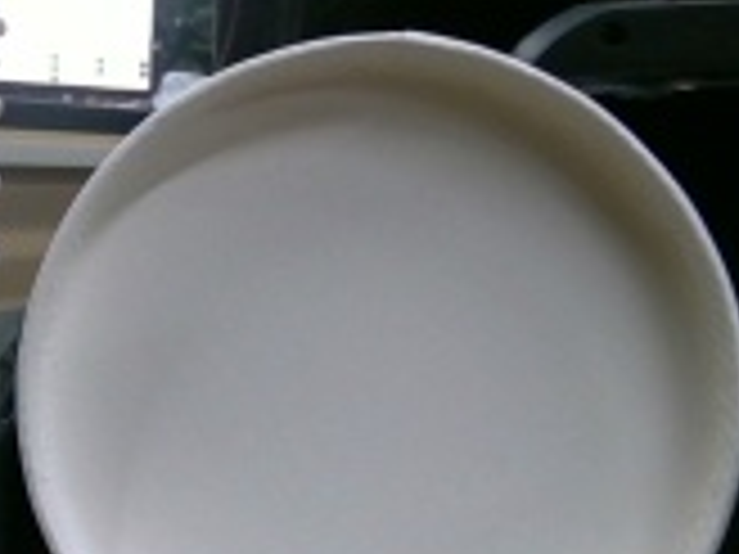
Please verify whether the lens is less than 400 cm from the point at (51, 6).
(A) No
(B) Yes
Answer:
B
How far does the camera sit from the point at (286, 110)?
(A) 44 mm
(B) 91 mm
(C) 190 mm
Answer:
B
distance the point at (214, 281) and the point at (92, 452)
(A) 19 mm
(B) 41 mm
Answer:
A
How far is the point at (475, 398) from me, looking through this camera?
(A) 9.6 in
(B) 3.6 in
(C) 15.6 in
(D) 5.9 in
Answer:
B
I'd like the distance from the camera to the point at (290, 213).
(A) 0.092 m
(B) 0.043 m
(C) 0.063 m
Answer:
A
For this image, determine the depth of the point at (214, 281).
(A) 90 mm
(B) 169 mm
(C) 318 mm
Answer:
A
